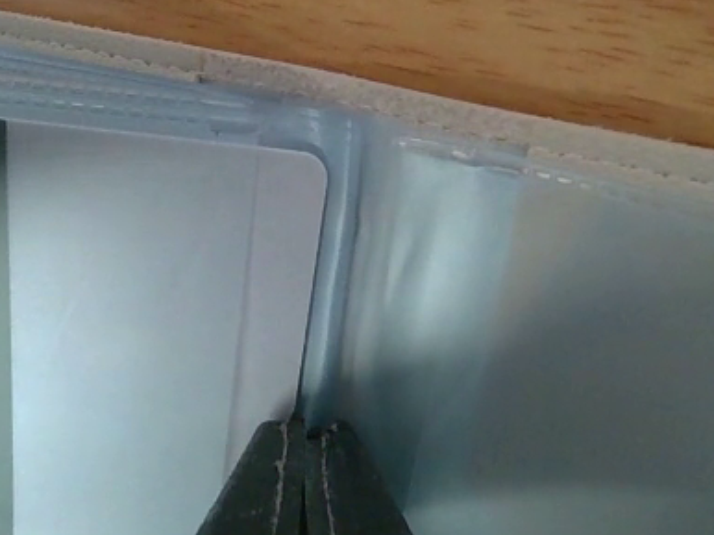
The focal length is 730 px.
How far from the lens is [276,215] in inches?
3.34

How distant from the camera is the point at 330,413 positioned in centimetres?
9.3

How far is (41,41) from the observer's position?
4.02 inches

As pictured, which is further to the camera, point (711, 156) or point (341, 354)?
point (341, 354)

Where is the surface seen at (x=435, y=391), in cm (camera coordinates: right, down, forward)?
(0.9, 1.4, 8.6)

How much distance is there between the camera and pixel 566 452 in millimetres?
81

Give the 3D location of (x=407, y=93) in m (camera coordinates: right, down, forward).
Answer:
(0.006, -0.019, 0.081)

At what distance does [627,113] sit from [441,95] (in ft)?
0.063

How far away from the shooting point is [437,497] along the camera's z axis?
9.0 centimetres

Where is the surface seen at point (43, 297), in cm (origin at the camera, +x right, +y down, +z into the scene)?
(-3.7, 0.4, 8.4)

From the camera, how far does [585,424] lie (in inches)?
3.12

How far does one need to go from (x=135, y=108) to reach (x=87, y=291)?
2.3 centimetres

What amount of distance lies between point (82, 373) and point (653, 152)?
0.227 ft

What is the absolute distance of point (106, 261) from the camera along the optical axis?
84 millimetres

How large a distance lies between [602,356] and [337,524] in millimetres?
31

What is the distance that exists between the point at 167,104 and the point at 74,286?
0.96 inches

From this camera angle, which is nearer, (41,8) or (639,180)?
(639,180)

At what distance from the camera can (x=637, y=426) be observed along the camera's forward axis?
77mm

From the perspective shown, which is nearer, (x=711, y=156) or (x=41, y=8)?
(x=711, y=156)

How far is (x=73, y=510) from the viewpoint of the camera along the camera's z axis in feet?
0.314
